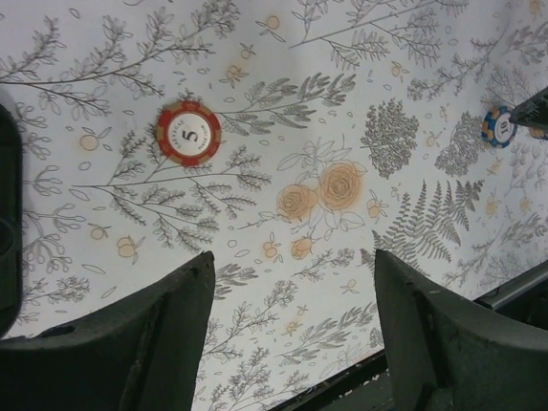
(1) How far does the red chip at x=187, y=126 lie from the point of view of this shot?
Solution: 23.1 centimeters
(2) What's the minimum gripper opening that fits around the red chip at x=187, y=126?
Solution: 3.9 centimeters
